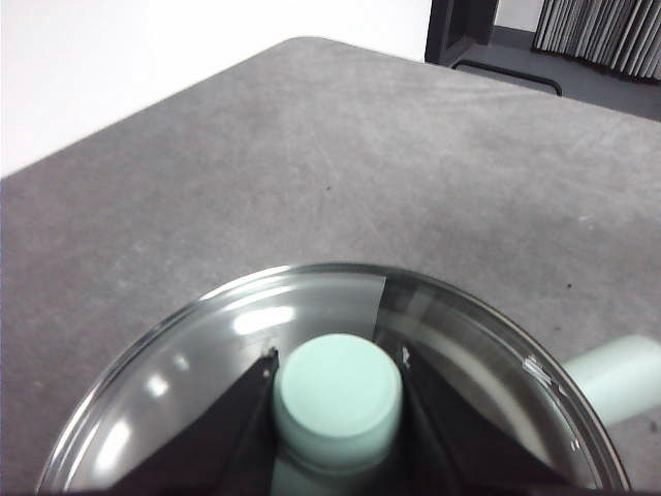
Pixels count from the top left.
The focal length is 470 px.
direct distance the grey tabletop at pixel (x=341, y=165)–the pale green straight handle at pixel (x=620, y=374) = 0.37 m
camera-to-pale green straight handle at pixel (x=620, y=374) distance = 0.20 m
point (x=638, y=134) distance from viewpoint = 0.60 m
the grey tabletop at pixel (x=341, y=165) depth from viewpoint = 0.52 m
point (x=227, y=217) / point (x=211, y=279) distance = 0.08 m
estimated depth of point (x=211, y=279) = 0.39 m
